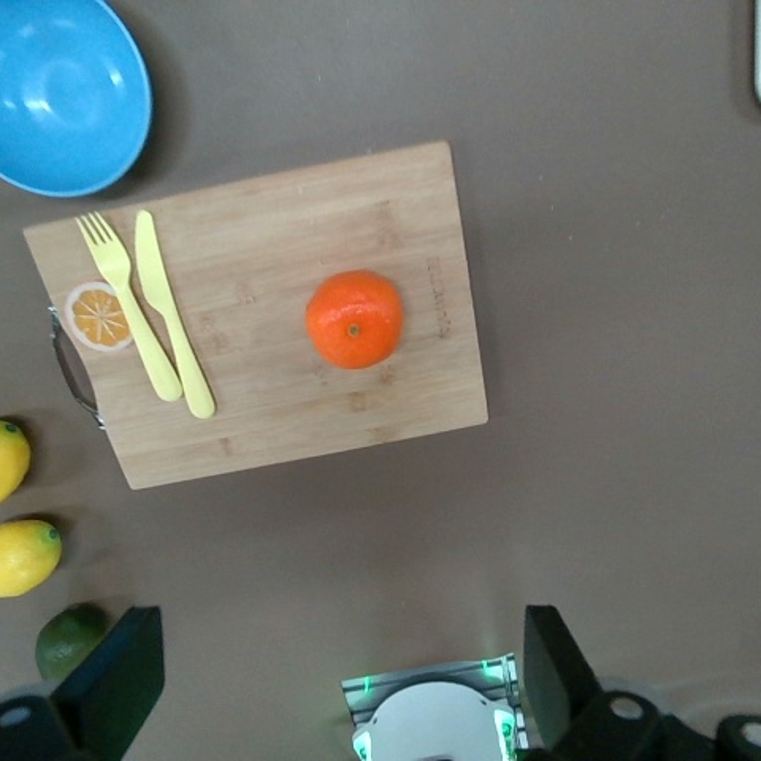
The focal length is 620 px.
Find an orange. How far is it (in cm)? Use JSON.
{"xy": [355, 309], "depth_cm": 44.0}
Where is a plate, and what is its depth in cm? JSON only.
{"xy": [38, 83], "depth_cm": 42.3}
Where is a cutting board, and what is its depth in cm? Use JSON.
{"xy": [249, 246], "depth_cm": 47.6}
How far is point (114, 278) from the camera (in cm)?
47.4
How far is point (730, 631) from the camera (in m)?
0.67
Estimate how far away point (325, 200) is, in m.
0.47
